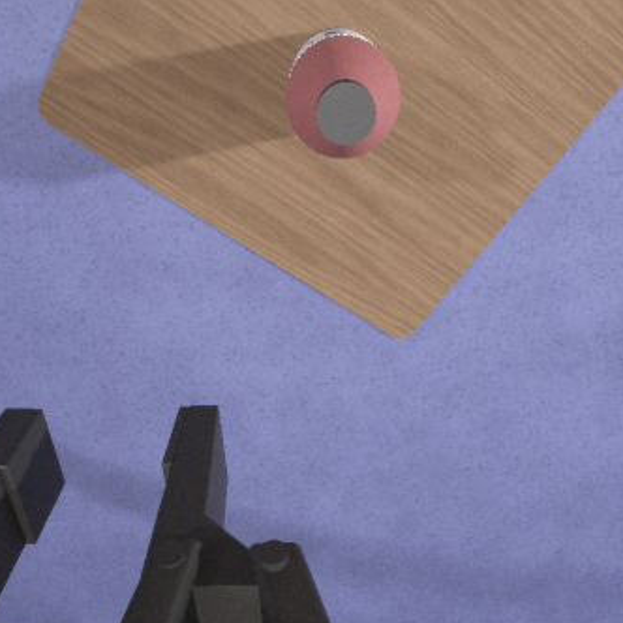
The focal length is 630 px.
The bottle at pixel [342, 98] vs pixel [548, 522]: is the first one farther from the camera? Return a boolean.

False

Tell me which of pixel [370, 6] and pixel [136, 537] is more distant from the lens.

Pixel [136, 537].

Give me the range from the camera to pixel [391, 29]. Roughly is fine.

18 in.

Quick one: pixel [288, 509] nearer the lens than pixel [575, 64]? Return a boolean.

False

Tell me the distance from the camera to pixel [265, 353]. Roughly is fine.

22 in.

